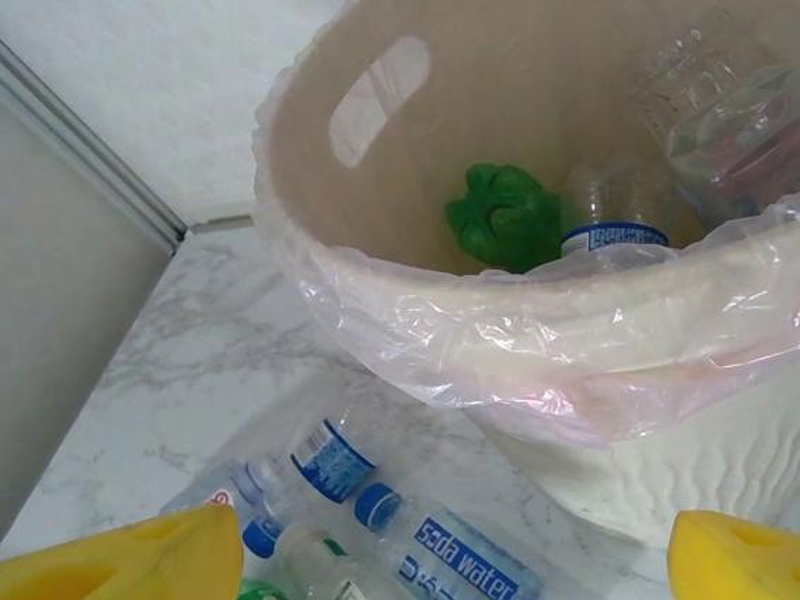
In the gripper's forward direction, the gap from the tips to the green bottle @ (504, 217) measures 24.5 cm.
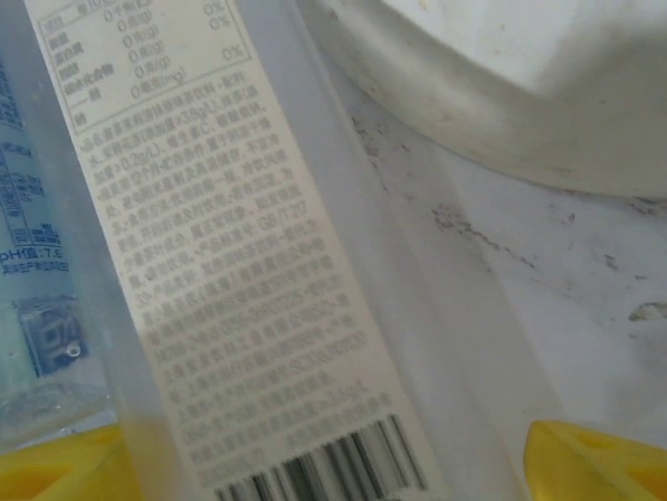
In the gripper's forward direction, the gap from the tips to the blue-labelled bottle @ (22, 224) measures 1.8 cm.
